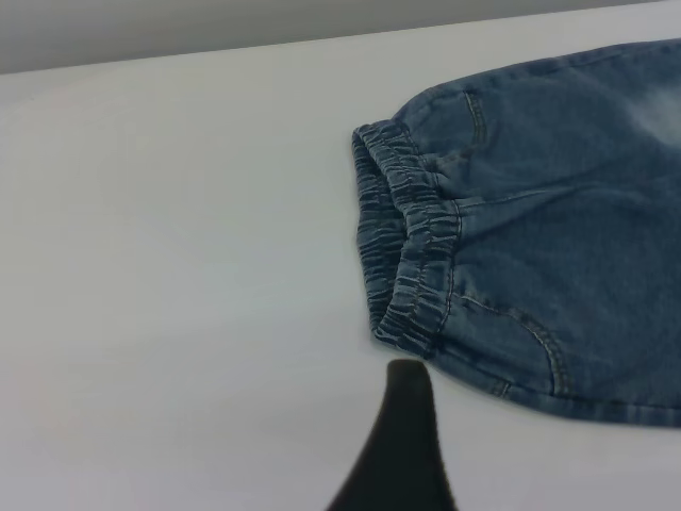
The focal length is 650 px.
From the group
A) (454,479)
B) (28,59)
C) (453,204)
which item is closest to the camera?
(454,479)

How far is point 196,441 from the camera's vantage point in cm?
45.1

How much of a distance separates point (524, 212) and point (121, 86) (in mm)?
428

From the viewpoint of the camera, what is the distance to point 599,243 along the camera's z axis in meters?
0.536

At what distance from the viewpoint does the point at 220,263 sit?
0.541 m

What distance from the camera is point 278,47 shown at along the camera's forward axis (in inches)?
28.28

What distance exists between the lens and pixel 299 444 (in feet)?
1.467

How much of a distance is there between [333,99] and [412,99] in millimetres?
79

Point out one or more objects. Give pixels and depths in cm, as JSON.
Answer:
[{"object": "waistband", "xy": [410, 256], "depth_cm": 52.4}]

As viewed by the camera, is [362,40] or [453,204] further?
[362,40]

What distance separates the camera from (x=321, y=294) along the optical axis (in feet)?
1.705

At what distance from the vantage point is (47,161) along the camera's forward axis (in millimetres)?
620

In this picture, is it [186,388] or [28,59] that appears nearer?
[186,388]

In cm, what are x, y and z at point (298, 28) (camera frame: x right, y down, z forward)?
(-5.6, -27.0, 75.2)

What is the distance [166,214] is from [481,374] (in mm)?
303

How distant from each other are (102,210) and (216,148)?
0.119m

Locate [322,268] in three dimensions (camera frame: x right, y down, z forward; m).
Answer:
(-0.020, 0.005, 0.534)

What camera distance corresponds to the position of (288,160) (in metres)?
0.612
